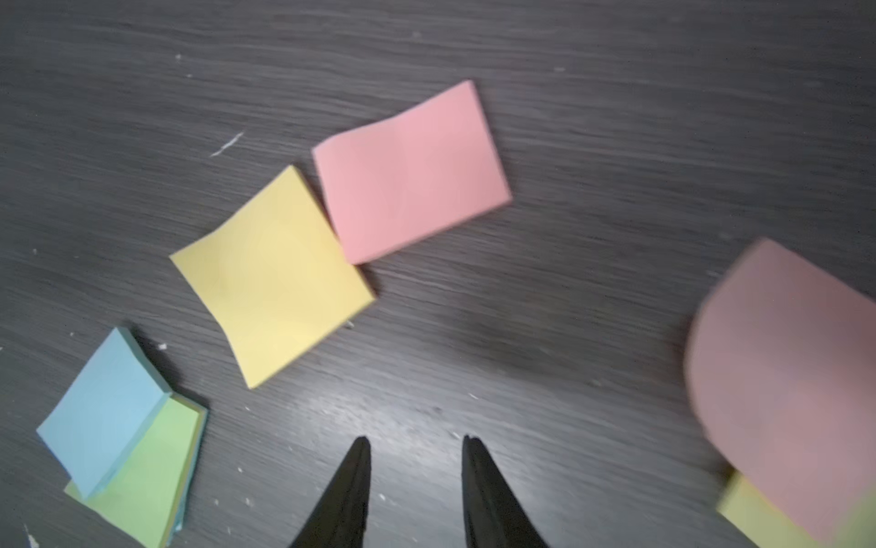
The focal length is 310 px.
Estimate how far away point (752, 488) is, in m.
0.116
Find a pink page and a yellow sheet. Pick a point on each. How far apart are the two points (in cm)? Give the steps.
Pink page: at (412, 176), depth: about 13.1 cm
Yellow sheet: at (275, 282), depth: about 14.9 cm
Gap across the image: about 7.9 cm
Depth gap = 14.9 - 13.1 = 1.8 cm
Distance = sqrt(gap across the image^2 + depth gap^2) = sqrt(7.9^2 + 1.8^2) = 8.1 cm
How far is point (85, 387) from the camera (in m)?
0.175
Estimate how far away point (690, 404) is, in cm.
12.4
